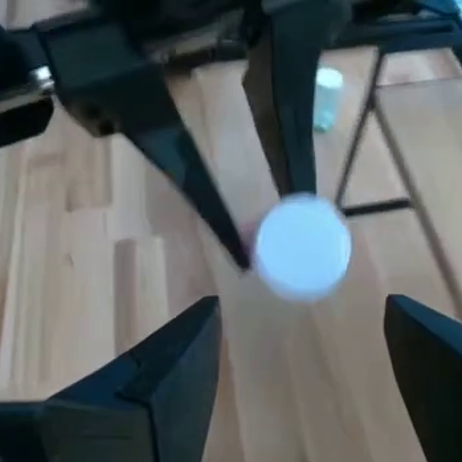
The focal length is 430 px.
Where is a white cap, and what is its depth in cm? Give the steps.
Location: (303, 238)
Edges: (268, 284), (338, 214)
Size in pixels = √((338 - 268)² + (284 - 214)²) = 99 px
Real size ≈ 2.5 cm
Depth = focal length × real size / size in pixels = 430 × 2.5 / 99 = 10.9 cm
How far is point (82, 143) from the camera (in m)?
0.43
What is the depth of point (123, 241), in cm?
37.8
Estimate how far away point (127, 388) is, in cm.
6.2
